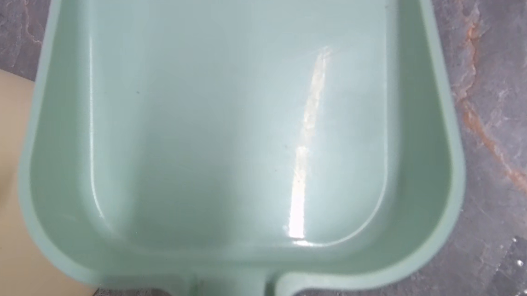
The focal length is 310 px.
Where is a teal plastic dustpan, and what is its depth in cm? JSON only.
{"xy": [242, 165], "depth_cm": 12.3}
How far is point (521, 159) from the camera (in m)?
0.172
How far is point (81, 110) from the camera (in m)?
0.127
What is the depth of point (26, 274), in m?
0.204
